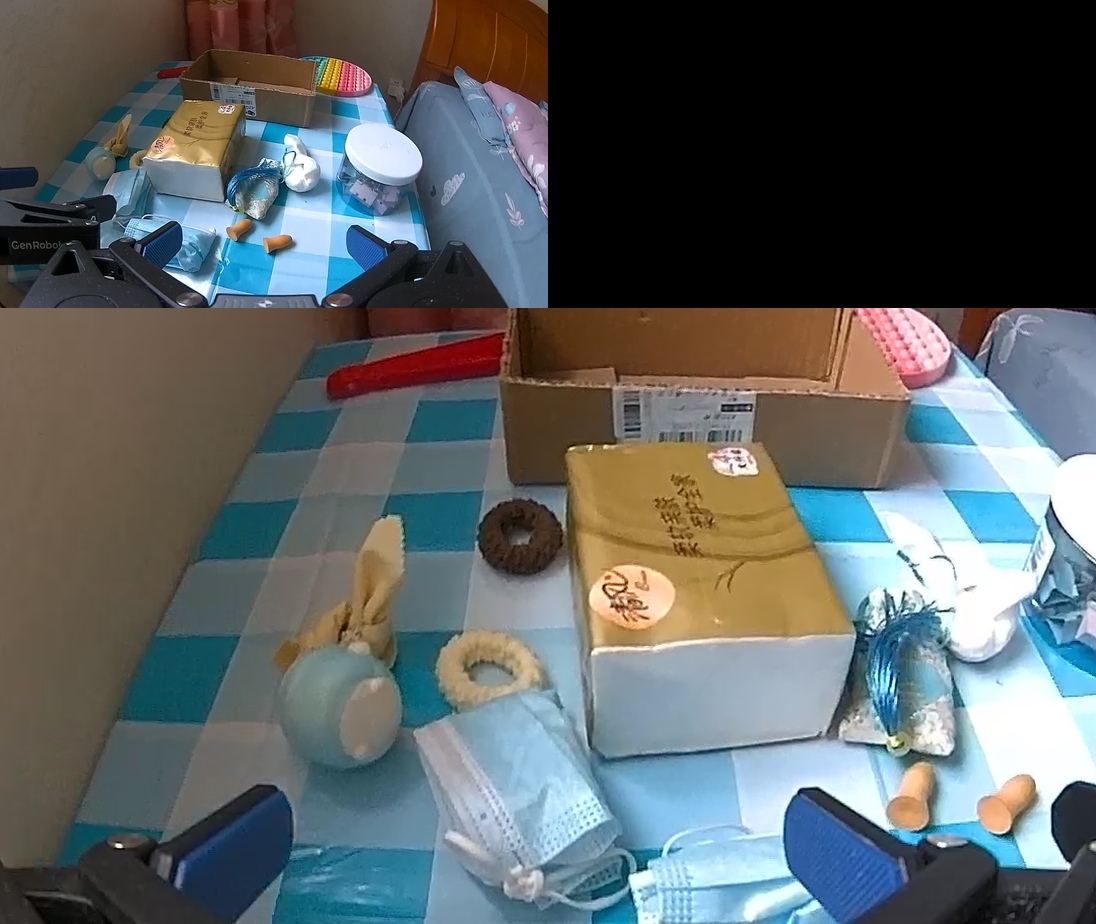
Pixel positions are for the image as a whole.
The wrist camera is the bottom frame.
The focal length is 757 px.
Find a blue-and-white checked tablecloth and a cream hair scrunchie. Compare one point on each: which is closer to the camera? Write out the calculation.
Blue-and-white checked tablecloth: at (386, 441), depth ~ 47.3 cm
Cream hair scrunchie: at (488, 669), depth ~ 32.4 cm
Depths: 32.4 < 47.3
Answer: cream hair scrunchie
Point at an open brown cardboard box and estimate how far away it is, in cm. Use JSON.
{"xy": [701, 390], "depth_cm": 37.1}
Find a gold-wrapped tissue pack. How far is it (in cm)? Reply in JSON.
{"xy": [701, 593], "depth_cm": 26.2}
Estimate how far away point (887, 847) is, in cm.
10.5
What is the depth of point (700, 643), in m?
0.25
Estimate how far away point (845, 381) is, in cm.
46.6
